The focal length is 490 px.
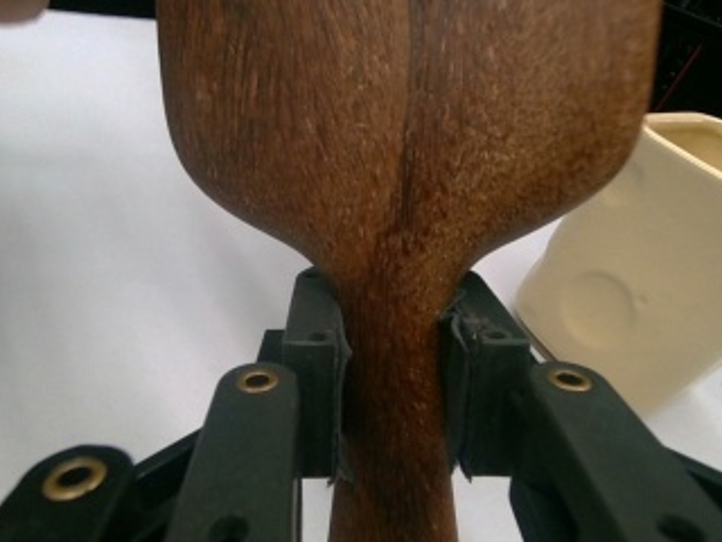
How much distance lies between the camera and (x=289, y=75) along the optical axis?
7.6cm

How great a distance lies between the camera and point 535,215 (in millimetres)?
86

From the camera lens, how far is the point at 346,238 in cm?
8.3

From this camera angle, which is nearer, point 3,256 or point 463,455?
point 463,455

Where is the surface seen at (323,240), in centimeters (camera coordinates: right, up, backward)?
(-0.6, 0.5, -8.3)

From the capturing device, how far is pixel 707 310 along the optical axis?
180 millimetres

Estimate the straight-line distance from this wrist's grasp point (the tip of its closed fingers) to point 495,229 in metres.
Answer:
0.036

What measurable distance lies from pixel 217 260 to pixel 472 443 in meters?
0.182

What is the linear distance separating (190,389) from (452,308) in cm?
12.8

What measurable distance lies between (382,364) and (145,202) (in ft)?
0.687

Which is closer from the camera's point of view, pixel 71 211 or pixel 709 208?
pixel 709 208

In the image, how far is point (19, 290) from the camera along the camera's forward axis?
0.619 feet

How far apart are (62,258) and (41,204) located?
4.0 centimetres

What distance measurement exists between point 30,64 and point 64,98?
0.161 ft

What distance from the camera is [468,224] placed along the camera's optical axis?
83mm

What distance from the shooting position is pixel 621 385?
0.697ft

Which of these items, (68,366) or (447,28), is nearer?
(447,28)

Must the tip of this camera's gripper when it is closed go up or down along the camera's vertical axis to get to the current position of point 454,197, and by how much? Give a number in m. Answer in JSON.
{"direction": "up", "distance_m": 0.019}

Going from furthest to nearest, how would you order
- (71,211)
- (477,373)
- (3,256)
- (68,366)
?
(71,211), (3,256), (68,366), (477,373)

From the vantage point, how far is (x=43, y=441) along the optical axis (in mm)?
151

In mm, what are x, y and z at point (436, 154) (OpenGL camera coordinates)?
(12, 19, -80)

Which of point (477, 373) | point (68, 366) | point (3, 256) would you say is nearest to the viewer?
point (477, 373)

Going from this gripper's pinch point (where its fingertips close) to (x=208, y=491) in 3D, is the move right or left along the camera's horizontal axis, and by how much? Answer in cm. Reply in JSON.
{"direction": "left", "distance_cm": 1.9}

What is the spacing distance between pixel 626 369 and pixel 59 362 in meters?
0.222

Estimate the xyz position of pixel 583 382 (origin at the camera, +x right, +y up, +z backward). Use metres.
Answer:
(0.031, -0.016, -0.070)

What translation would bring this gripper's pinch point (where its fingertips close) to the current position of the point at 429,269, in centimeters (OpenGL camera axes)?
(0.7, 0.7, 2.9)

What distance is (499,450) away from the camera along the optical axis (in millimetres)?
75
